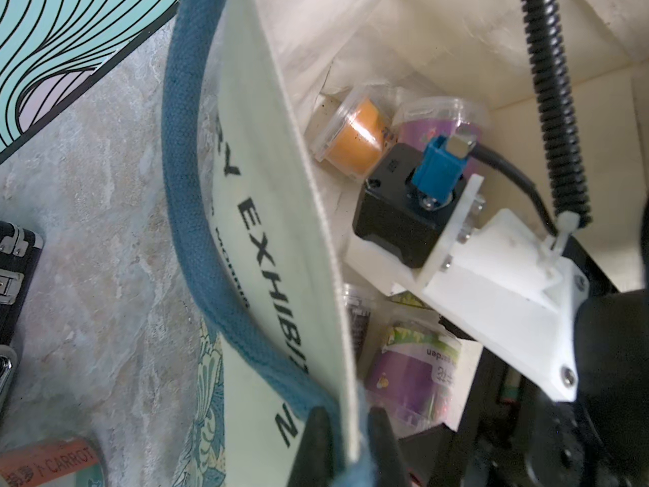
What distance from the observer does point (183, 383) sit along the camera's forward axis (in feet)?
0.971

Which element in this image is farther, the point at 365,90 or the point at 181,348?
the point at 181,348

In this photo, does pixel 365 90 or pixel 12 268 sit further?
pixel 12 268

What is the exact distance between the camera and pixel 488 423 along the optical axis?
122 millimetres

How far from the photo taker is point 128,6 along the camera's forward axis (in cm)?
40.5

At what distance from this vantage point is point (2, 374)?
0.311m

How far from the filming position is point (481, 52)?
0.668 ft

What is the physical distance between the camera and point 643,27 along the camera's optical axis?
141 mm

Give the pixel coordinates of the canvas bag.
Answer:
[285, 232]

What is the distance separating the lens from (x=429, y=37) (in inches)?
8.30

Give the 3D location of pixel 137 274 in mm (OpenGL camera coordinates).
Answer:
(-172, -26, -327)

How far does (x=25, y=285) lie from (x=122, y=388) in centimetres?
13.6

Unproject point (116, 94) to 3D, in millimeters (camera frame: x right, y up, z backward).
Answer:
(-231, 157, -388)

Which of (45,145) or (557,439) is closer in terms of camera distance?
(557,439)

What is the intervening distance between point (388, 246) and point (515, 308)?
0.047 m

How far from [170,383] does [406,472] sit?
0.275 metres

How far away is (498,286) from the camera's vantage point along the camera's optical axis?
0.116 meters

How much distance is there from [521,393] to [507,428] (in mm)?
12
